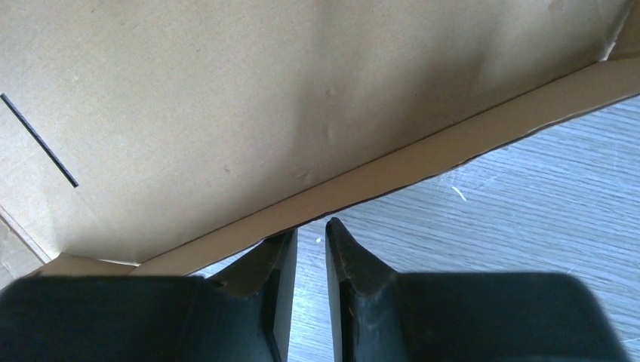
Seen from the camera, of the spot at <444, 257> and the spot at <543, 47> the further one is the spot at <444, 257>.
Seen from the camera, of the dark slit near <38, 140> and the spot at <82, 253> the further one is the spot at <82, 253>.
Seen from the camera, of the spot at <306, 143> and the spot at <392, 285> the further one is the spot at <306, 143>.
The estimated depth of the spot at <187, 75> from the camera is 15.5 centimetres.
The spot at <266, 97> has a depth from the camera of 15.4 centimetres.
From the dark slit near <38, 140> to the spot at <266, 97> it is 13.9 centimetres.
